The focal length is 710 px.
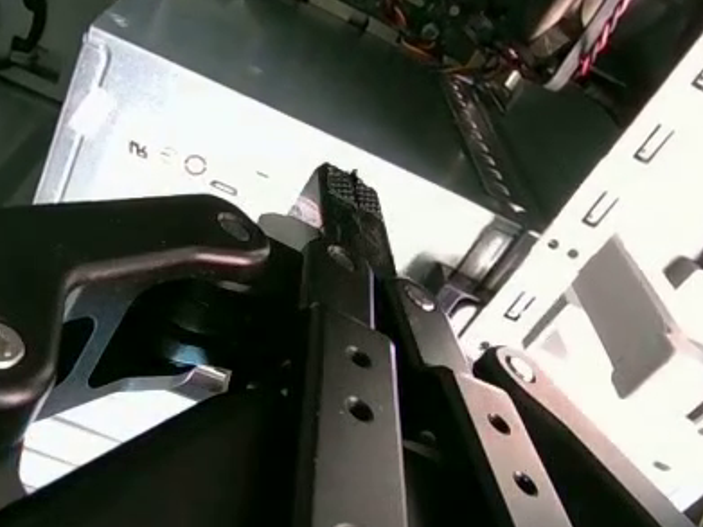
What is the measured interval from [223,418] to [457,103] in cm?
24.8

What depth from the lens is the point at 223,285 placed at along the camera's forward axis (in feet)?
0.358

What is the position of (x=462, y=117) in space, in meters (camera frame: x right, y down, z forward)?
(0.044, -0.059, 0.291)

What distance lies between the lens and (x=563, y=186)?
0.762 feet

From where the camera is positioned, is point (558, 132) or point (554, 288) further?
point (558, 132)

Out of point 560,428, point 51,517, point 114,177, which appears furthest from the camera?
point 114,177

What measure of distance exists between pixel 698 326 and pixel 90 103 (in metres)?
0.386

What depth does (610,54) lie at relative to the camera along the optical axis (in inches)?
7.73

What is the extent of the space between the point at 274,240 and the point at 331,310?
2.9 centimetres

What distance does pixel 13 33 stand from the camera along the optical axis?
0.329 metres

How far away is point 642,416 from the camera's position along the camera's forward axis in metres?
0.492

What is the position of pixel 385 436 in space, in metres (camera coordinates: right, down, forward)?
(0.004, 0.020, 0.083)

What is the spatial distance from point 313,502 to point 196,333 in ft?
0.160

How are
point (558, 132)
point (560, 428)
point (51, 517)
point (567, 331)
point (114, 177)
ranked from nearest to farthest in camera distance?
point (51, 517)
point (560, 428)
point (114, 177)
point (558, 132)
point (567, 331)

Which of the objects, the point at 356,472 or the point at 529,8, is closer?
the point at 356,472

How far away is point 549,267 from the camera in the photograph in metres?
0.214

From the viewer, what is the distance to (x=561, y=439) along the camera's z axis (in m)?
0.111

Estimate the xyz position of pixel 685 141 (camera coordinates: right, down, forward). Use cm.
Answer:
(8.7, -3.2, 19.3)

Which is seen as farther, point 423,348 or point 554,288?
point 554,288

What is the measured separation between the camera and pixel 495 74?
321 mm

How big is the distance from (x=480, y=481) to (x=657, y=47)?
5.99 inches

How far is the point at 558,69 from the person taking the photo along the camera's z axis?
0.643 ft
